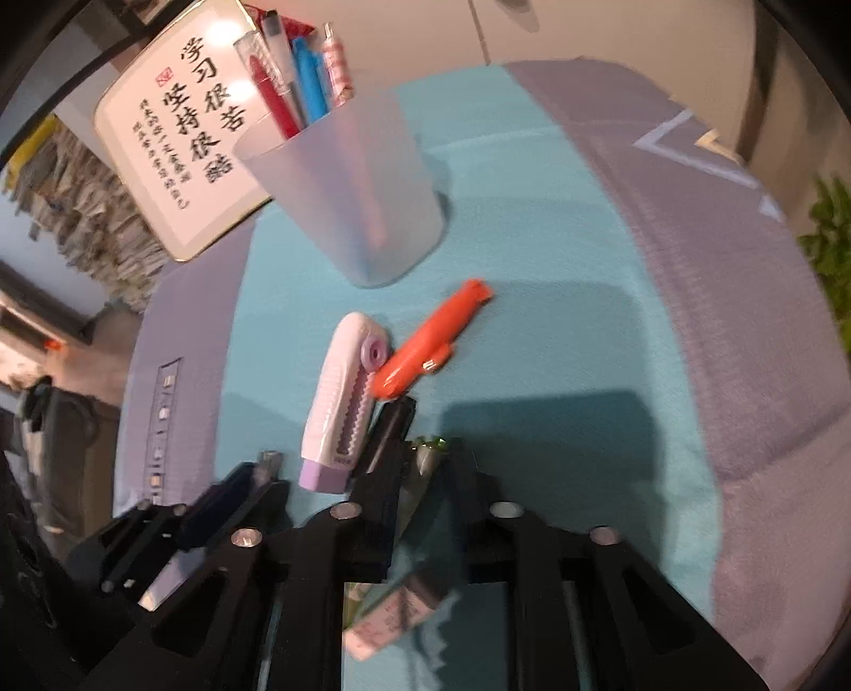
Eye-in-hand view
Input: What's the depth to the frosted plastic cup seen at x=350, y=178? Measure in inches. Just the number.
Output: 4.3
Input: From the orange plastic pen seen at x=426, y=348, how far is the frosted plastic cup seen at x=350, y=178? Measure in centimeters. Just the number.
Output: 7.6
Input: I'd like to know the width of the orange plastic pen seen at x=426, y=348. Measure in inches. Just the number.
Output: 0.7
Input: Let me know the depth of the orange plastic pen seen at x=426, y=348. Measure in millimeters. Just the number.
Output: 138
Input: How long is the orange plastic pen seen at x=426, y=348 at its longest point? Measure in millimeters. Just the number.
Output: 70
